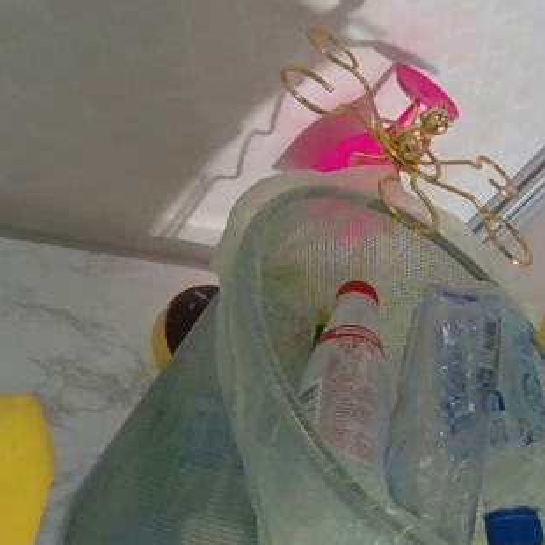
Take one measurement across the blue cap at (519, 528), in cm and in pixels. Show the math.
Real span ≈ 3.0 cm
Edge pixels: (485, 533), (541, 526)
Apparent span = √((541 - 485)² + (533 - 526)²) = 56 px
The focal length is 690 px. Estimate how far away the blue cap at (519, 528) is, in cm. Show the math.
Depth = focal length × real span / apparent span = 690 × 3.0 / 56 = 37.0 cm
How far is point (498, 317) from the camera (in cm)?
42.1
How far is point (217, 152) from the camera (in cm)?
67.4
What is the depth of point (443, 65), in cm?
70.2
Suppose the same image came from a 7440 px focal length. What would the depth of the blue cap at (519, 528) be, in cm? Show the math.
Depth = focal length × real span / apparent span = 7440 × 3.0 / 56 = 398.6 cm
